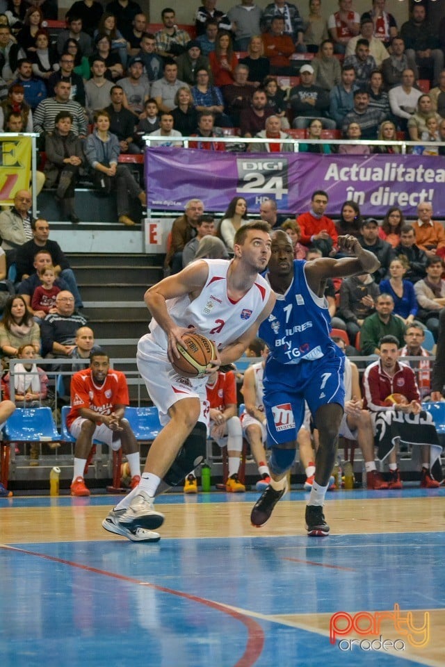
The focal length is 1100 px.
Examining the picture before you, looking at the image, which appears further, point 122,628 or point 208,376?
point 208,376

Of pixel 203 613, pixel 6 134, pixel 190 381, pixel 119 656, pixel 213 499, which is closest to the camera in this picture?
pixel 119 656

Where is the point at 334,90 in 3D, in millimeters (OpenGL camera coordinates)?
(1947, 4214, -19031)

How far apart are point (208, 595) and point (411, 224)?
13.7 metres

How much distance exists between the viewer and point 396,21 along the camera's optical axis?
907 inches

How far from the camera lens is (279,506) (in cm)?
964

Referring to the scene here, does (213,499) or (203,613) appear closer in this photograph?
(203,613)

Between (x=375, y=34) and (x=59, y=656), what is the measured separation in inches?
780

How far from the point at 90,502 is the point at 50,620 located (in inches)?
269

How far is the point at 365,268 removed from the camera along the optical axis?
6.82 meters

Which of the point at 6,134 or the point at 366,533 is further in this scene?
the point at 6,134

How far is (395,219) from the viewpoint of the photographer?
16719mm

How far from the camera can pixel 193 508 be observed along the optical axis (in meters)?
9.77

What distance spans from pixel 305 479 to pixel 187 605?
9.39 metres

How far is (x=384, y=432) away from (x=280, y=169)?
18.6 feet

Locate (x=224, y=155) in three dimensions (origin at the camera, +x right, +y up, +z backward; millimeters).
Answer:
(26, 2678, -16547)

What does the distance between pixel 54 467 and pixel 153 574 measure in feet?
23.9

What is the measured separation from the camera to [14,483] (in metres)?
12.6

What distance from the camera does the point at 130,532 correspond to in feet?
21.2

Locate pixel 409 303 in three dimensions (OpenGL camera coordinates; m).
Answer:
(2.62, 0.42, -15.42)

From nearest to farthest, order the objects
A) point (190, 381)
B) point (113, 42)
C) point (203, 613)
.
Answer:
point (203, 613) < point (190, 381) < point (113, 42)

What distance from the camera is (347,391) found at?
12.6 metres

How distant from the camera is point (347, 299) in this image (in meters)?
15.0
